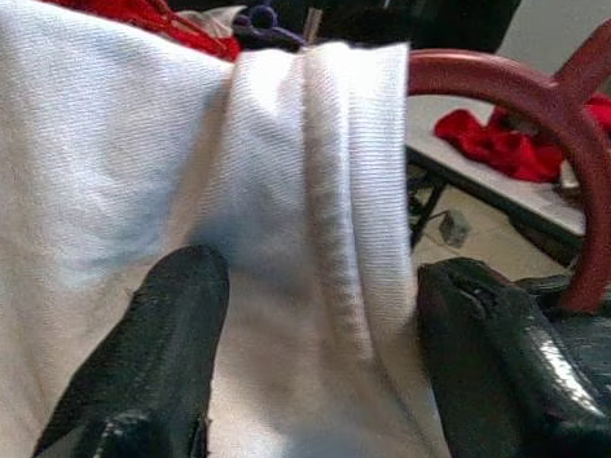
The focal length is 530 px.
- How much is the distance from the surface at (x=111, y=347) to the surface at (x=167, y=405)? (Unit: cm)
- About 1.2 centimetres
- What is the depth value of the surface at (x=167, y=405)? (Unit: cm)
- About 6.1 centimetres
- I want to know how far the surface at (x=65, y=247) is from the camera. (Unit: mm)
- About 103 millimetres
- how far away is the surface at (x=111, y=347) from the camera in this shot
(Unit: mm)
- About 67 millimetres
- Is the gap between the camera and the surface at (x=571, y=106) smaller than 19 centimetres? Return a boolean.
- True
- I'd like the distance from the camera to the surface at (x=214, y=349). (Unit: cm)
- About 8.9 centimetres
